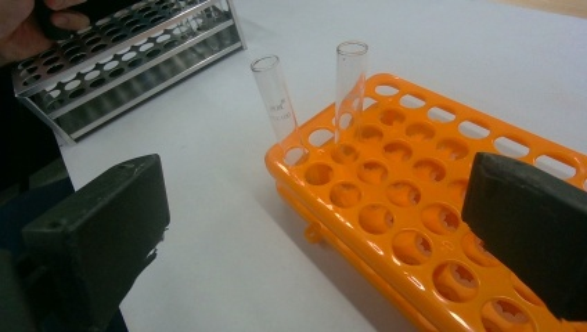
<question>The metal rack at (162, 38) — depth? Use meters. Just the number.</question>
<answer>0.361</answer>
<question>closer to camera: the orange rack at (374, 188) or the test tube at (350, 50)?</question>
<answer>test tube</answer>
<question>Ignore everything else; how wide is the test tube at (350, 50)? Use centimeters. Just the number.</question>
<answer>1.4</answer>
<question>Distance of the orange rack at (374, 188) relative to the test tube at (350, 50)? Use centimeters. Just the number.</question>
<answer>7.5</answer>
